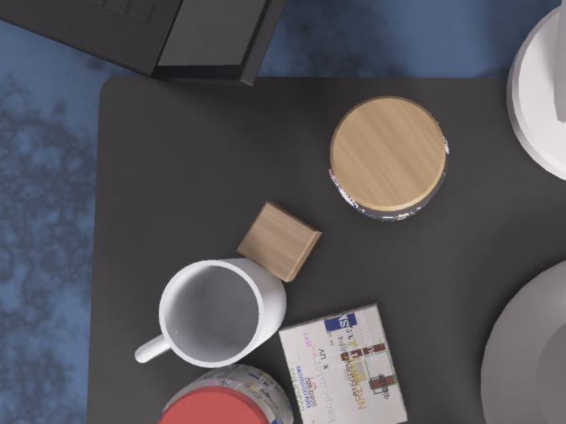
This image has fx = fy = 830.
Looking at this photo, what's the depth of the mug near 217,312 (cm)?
62.1 cm

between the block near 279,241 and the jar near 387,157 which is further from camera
the block

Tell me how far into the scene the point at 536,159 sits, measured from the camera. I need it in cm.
59.0 cm

